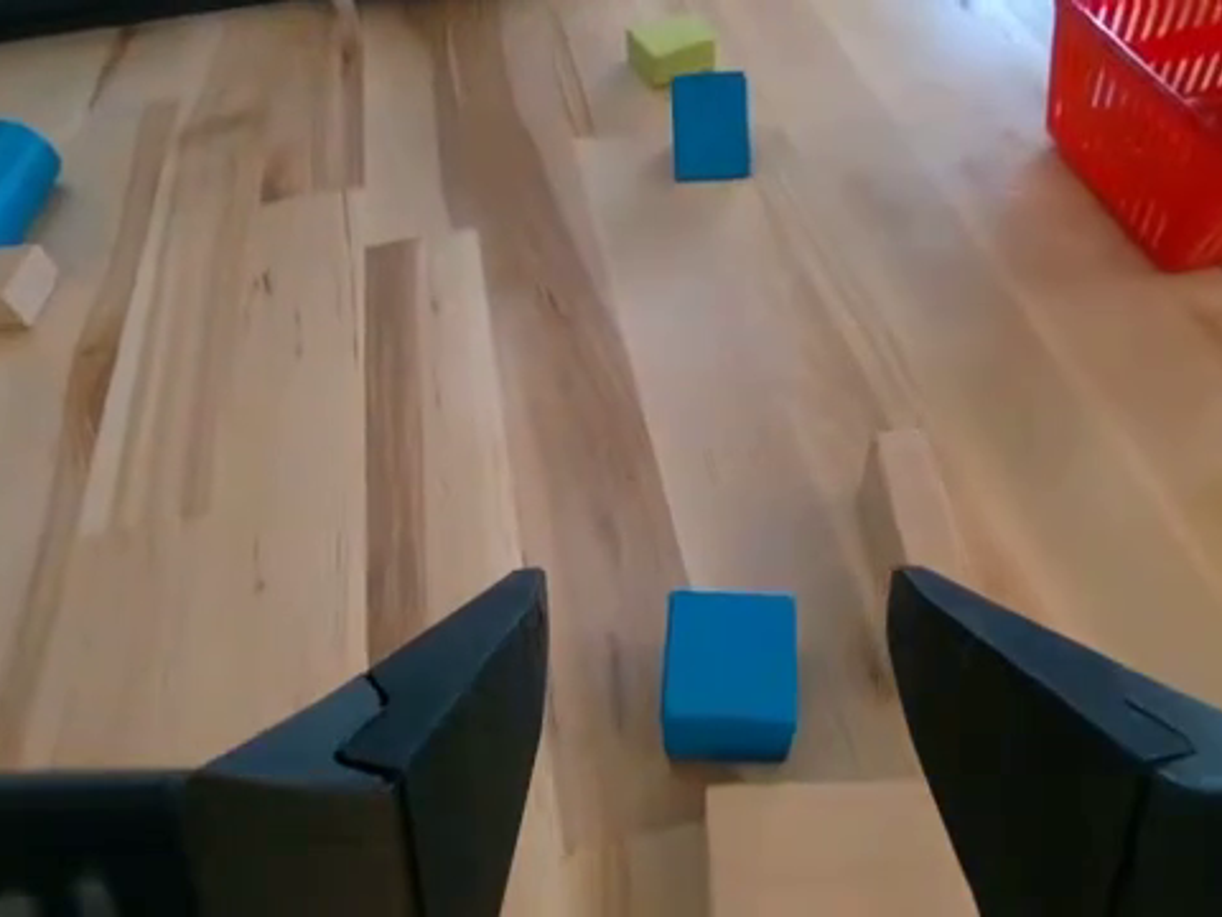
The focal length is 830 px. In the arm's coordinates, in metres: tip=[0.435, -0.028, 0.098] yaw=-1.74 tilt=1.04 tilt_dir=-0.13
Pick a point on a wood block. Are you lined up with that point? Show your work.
Wood block: pixel (910, 510)
Going straight down, the gripper lands at: (721, 805)
Gap right in the picture ~ 0.050 m
Gap up in the picture ~ 0.064 m
Picture right, in the arm's axes = (cos(yaw), sin(yaw)) = (cos(-1.74), sin(-1.74)) = (-0.168, -0.986)
Picture up, in the arm's axes = (-sin(yaw), cos(yaw)) = (0.986, -0.168)
Move = gap right * picture right + gap up * picture up = 0.050 * (-0.168, -0.986) + 0.064 * (0.986, -0.168) = (0.055, -0.060) m
Target = tip + move = (0.435, -0.028) + (0.055, -0.060) = (0.490, -0.088) m
Distance to move = sqrt(0.055**2 + (-0.060)**2) = 0.081 m
Lined up (within 0.02 m)? 0.081 >= 0.02, so no
